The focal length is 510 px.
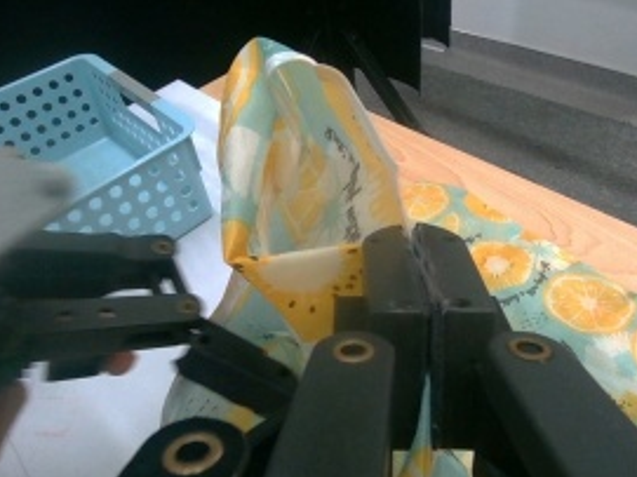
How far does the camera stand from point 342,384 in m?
0.064

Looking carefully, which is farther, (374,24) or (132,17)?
(374,24)

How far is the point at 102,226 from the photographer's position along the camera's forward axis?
36.1 centimetres

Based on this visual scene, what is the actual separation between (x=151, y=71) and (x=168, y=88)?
655 mm

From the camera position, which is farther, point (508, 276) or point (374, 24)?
point (374, 24)

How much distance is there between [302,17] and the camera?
144.4cm

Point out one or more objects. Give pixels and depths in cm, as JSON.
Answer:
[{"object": "wooden tabletop", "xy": [593, 240], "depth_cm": 36.7}]

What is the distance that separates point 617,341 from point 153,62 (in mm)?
1135

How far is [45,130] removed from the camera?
0.498 m

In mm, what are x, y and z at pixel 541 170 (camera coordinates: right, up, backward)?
(604, 184, -1331)

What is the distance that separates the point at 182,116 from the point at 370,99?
1.351 meters

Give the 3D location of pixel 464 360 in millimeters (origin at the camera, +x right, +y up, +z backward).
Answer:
(23, -19, -77)

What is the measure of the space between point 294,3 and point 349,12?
150 millimetres

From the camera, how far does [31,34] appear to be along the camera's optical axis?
3.169 ft

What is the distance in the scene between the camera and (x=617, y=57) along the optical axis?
4.731 ft

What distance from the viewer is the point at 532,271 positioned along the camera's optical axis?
0.326m

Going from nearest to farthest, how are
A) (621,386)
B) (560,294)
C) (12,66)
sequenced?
(621,386) → (560,294) → (12,66)

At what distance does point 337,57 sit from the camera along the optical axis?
1530mm
